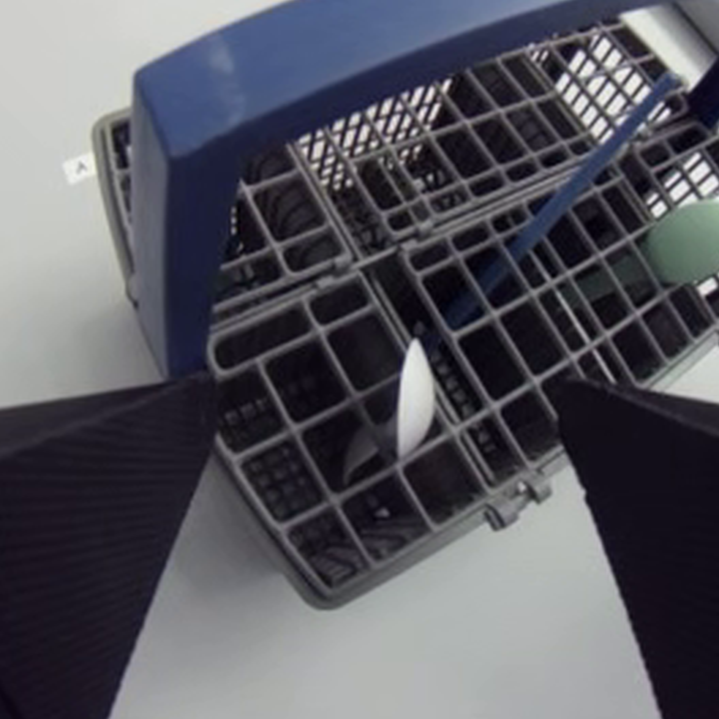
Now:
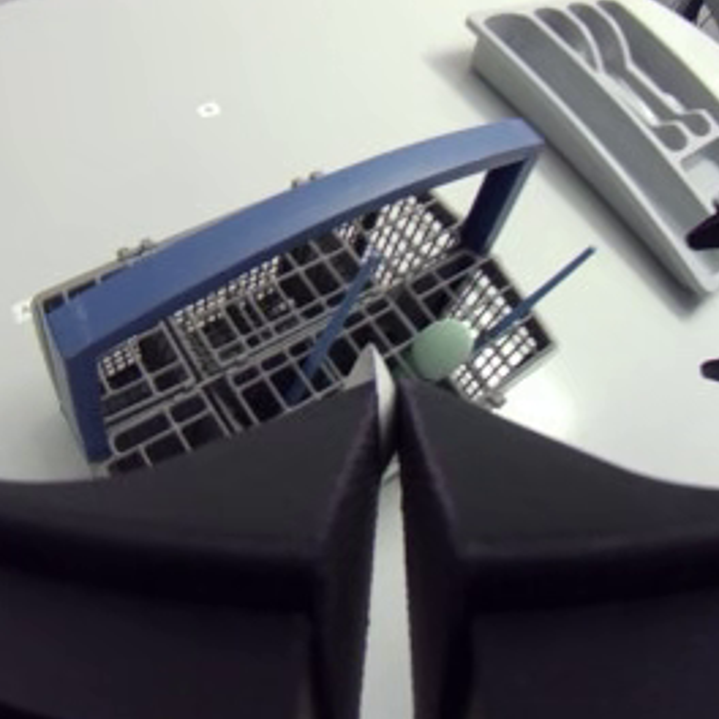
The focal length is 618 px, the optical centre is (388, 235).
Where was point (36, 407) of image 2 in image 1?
[89, 295]
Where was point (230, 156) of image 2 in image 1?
hidden
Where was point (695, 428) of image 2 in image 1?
out of view
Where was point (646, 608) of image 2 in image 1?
on the gripper
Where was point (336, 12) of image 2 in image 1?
out of view
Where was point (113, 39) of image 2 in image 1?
out of view
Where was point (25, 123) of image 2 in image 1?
out of view
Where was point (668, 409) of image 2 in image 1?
out of view
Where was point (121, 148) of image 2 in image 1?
out of view
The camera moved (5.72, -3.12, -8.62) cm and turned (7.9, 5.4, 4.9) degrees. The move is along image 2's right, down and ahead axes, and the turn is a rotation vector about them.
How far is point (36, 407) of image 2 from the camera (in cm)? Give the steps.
In image 1: (89, 295)
Lens distortion: too large to triangulate
Depth by eye ≈ 32.6 cm
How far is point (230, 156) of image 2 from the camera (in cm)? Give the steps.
In image 1: hidden, so can't triangulate
Depth by eye ≈ 48.3 cm
